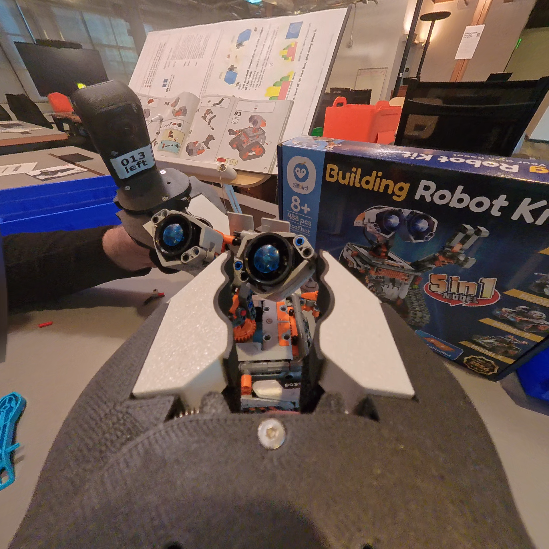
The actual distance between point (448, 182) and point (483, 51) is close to 7654 mm.
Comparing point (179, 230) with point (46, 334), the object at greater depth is point (46, 334).
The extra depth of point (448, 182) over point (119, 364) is 134 mm.
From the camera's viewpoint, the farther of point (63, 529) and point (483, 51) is point (483, 51).
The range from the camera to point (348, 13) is 358 mm.
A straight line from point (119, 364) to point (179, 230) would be 107 mm long.
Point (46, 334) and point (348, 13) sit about 663 mm from each other.
